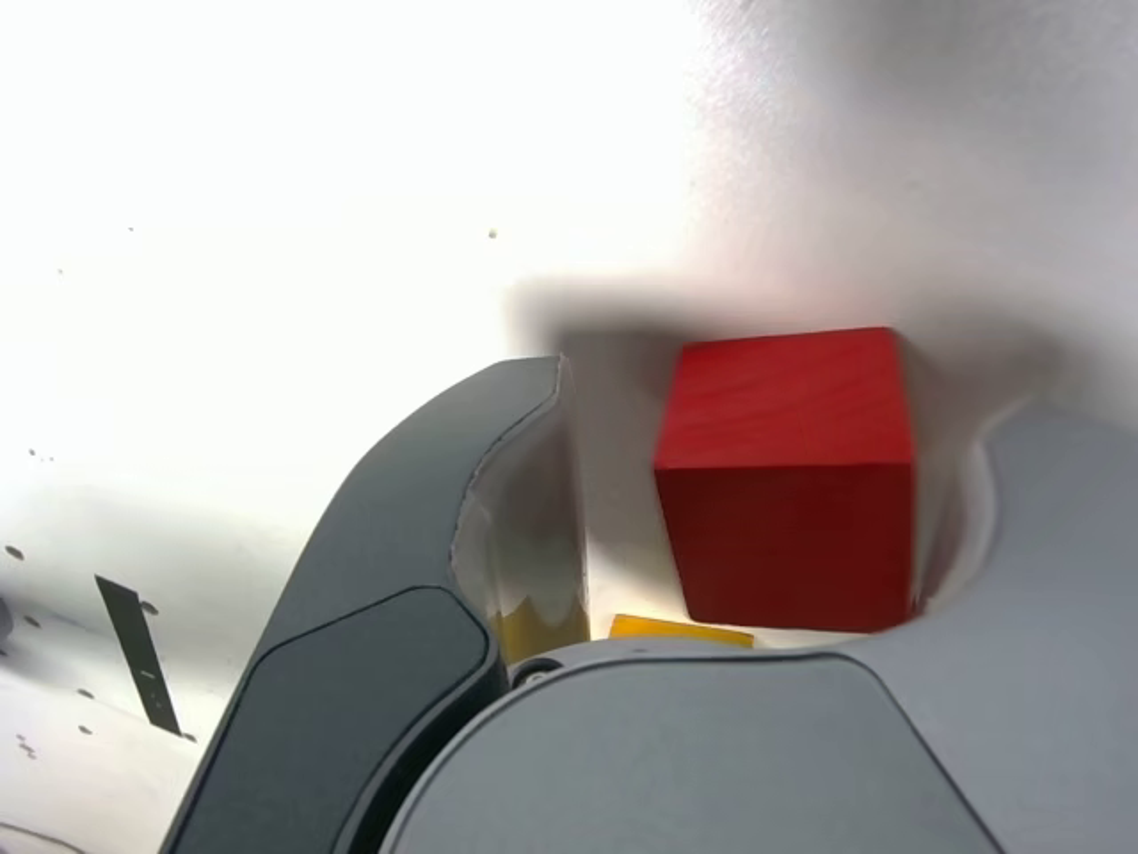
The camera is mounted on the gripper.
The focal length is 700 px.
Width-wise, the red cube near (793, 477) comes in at 39 millimeters.
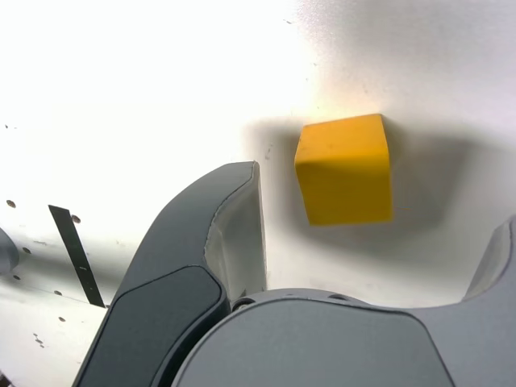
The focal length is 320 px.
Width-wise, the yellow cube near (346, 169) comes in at 40 millimeters.
